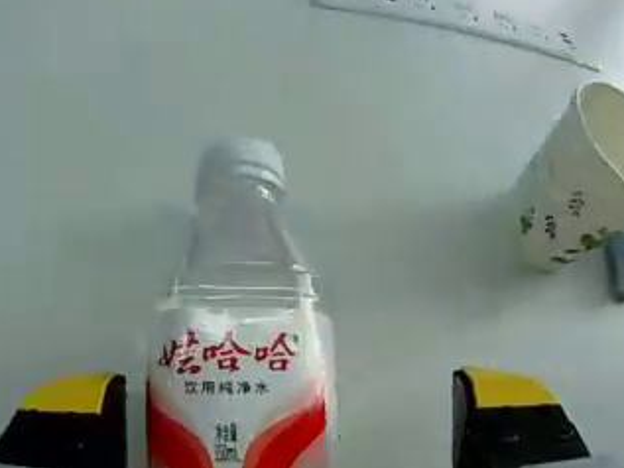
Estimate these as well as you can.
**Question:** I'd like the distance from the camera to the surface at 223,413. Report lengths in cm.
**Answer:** The surface at 223,413 sits about 8.8 cm away.

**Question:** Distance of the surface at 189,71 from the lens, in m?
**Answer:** Depth: 0.207 m.

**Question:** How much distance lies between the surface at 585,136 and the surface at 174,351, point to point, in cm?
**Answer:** ~15.1 cm

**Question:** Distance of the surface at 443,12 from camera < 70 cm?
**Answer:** Yes

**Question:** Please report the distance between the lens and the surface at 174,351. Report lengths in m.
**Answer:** Estimated at 0.094 m.

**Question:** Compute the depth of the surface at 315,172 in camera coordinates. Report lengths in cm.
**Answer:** The depth is 19.2 cm.

